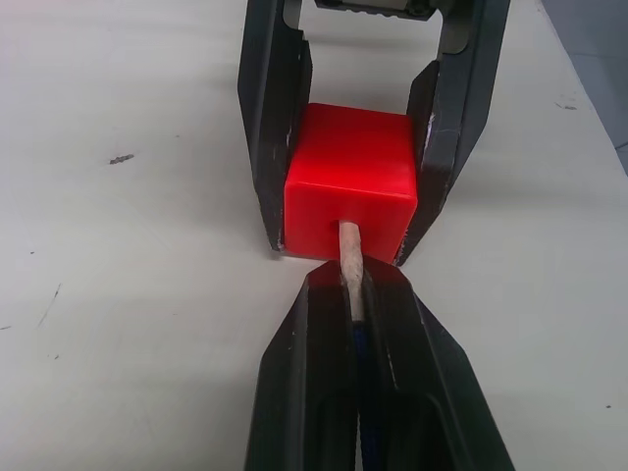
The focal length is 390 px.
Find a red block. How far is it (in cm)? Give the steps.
Location: (351, 172)
Endpoints: (288, 177), (416, 193)
Apparent size = √((416 - 288)² + (193 - 177)²) = 129 px
Actual size ≈ 2.9 cm
Depth = focal length × actual size / apparent size = 390 × 2.9 / 129 = 8.8 cm
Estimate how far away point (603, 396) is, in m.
0.089
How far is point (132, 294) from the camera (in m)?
0.099
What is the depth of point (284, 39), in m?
0.087
